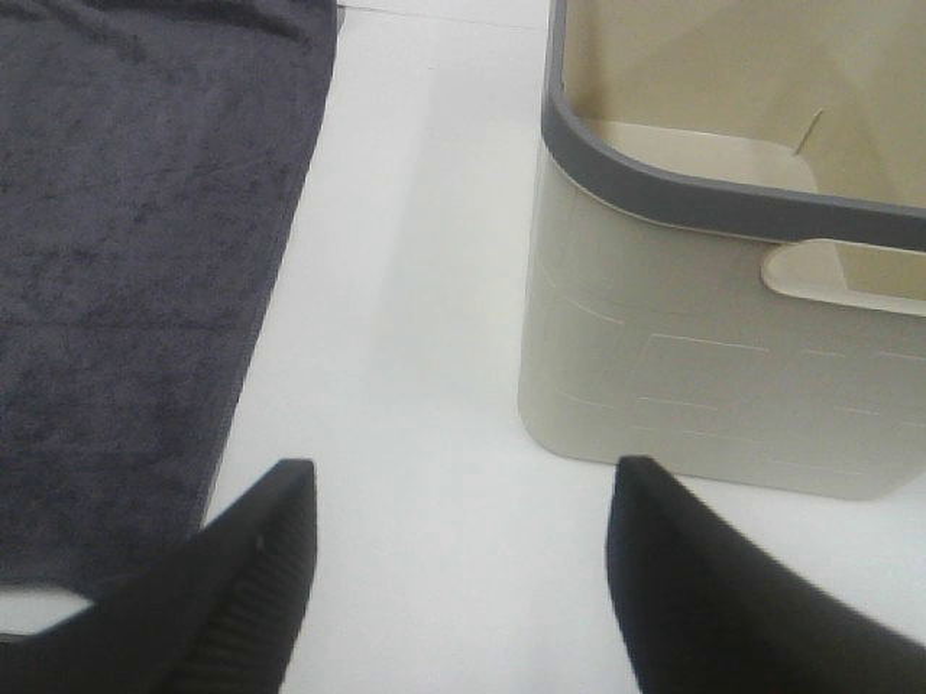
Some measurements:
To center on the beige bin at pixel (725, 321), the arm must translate right.
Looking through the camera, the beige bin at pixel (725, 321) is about 28.3 cm away.
